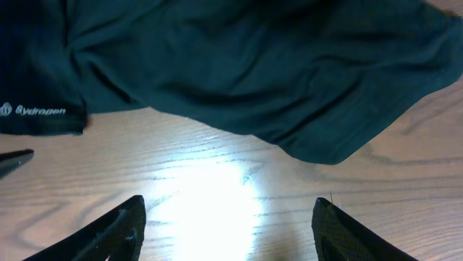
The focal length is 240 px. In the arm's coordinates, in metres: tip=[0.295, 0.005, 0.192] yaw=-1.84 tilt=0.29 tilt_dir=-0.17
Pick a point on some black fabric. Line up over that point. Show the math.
Black fabric: at (299, 72)
Going straight down, the gripper lands at: (235, 135)
Offset right in the image ≈ 0.077 m
Offset up in the image ≈ 0.077 m
Image right, in the arm's axes = (cos(yaw), sin(yaw)) = (cos(-1.84), sin(-1.84)) = (-0.266, -0.964)
Image up, in the arm's axes = (-sin(yaw), cos(yaw)) = (0.964, -0.266)
Move = offset right × image right + offset up × image up = 0.077 × (-0.266, -0.964) + 0.077 × (0.964, -0.266) = (0.054, -0.095) m
Goal = tip + move = (0.295, 0.005) + (0.054, -0.095) = (0.349, -0.090) m
Distance to move = √(0.054² + (-0.095)²) = 0.109 m
Lined up before the move (within 0.02 m)? 0.109 ≥ 0.02, so no
